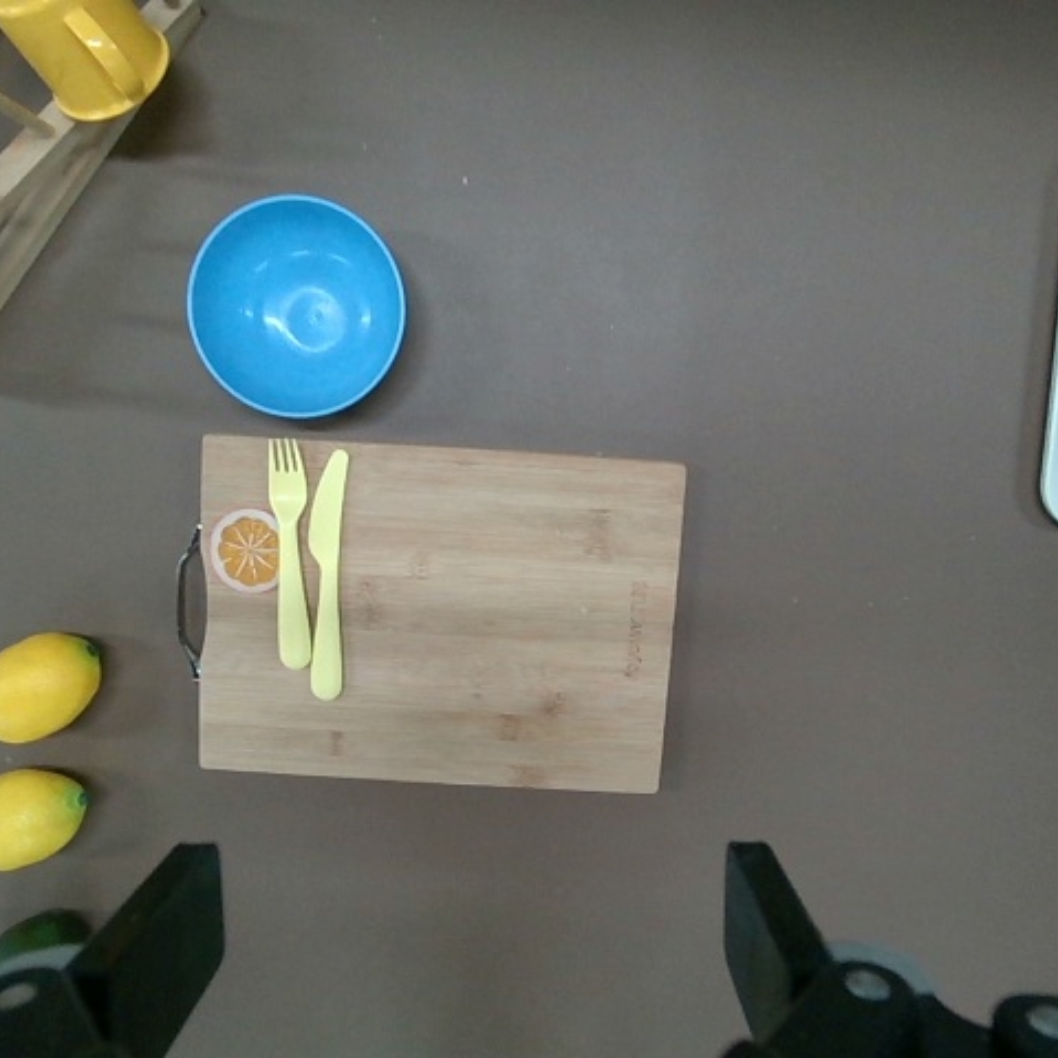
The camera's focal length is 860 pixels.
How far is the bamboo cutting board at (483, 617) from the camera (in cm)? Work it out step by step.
Actual size ≈ 32.3 cm
Edge pixels: (207, 602), (674, 628)
Size in the image = sqrt((674 - 207)^2 + (628 - 602)^2) = 468 px
Depth = focal length * actual size / size in the image = 860 * 32.3 / 468 = 59.4 cm
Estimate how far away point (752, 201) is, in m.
0.577
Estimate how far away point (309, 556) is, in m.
0.584
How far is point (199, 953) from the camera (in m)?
0.141
